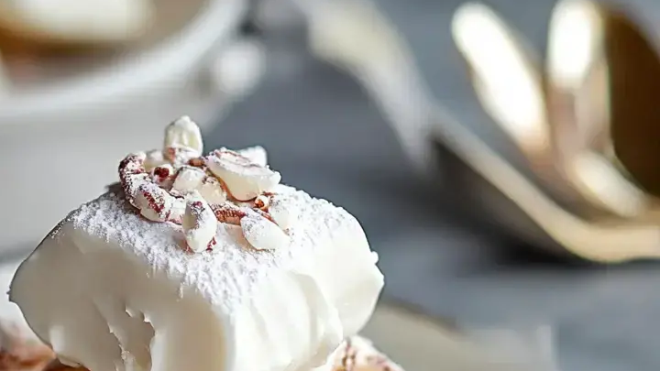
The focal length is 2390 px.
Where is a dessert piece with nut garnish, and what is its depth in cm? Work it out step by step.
Position in the image: (197, 280)
Opposite edges: (11, 297), (375, 266)
Size in the image = sqrt((375 - 11)**2 + (297 - 266)**2) = 365 px
Real size ~ 4.5 cm
Distance from the camera = focal length * real size / size in the image = 2390 * 4.5 / 365 = 29.5 cm
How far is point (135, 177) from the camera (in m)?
0.302
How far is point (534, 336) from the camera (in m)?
0.354
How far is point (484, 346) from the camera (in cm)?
35.3
